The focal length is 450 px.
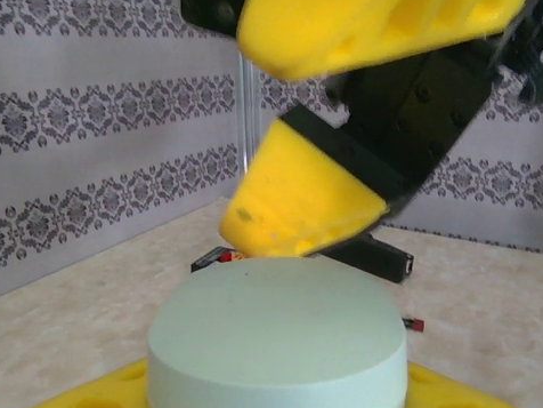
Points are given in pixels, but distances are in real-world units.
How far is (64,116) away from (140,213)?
0.198 m

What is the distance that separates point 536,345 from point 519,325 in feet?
0.120

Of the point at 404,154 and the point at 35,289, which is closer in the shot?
the point at 404,154

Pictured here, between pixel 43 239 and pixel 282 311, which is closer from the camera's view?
pixel 282 311

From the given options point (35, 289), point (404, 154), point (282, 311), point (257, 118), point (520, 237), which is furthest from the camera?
point (257, 118)

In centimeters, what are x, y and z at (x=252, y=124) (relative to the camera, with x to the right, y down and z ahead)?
(-3.8, -16.1, 91.9)

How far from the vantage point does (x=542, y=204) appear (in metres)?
0.685

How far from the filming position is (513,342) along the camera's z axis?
43.5 centimetres

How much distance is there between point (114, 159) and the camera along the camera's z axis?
2.219 feet

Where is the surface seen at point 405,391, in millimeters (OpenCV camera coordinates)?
(20, 28, 65)

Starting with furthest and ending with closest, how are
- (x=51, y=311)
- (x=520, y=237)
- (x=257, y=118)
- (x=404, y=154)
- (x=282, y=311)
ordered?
(x=257, y=118)
(x=520, y=237)
(x=51, y=311)
(x=404, y=154)
(x=282, y=311)

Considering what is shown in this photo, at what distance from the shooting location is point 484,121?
2.294 ft

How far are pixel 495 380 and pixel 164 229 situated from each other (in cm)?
54.1

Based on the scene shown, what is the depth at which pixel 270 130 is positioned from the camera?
0.601ft

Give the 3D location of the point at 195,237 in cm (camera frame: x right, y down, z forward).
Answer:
(-12.1, 5.3, 72.0)

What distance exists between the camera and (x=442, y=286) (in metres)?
0.546

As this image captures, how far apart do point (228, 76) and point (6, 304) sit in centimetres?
55.6

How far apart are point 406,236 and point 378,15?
650 mm

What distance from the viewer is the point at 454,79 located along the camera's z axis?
14.6 centimetres

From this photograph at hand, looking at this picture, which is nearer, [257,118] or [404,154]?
[404,154]

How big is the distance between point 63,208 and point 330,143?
1.740 ft

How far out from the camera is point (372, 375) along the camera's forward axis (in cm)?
5.6

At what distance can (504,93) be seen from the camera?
0.674m
